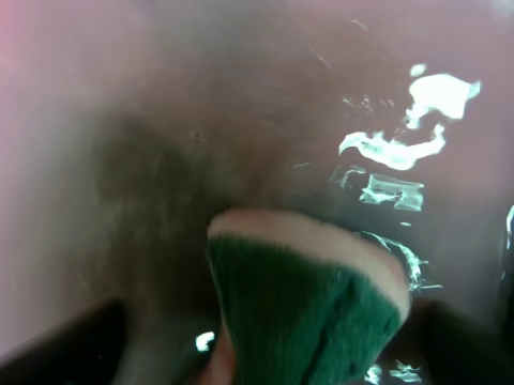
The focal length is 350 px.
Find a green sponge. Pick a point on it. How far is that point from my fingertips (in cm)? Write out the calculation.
Where the fingertips would meet: at (270, 316), depth ≈ 9.5 cm
Green sponge: at (313, 322), depth ≈ 7.5 cm
Forward = object depth − fingertip depth = 7.5 − 9.5 = -2.0 cm
Right of the fingertips ≈ 0.9 cm
Down from the fingertips ≈ -0.6 cm
Total distance = √(forward² + right² + down²) = √((-2.0)² + 0.9² + (-0.6)²) = 2.3 cm
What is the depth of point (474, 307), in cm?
9.3
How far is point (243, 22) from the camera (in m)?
0.091
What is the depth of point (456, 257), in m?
0.092
